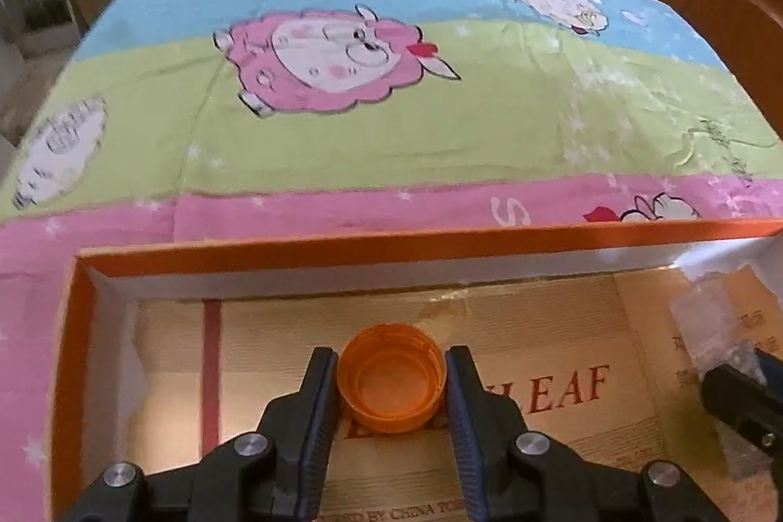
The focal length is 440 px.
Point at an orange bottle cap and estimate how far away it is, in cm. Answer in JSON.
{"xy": [391, 371], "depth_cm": 12.0}
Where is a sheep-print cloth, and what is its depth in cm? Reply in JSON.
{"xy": [308, 92], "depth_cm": 20.2}
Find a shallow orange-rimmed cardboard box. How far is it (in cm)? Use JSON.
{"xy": [108, 280], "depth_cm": 11.7}
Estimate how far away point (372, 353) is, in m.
0.122
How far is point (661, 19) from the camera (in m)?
0.326
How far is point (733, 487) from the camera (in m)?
0.113
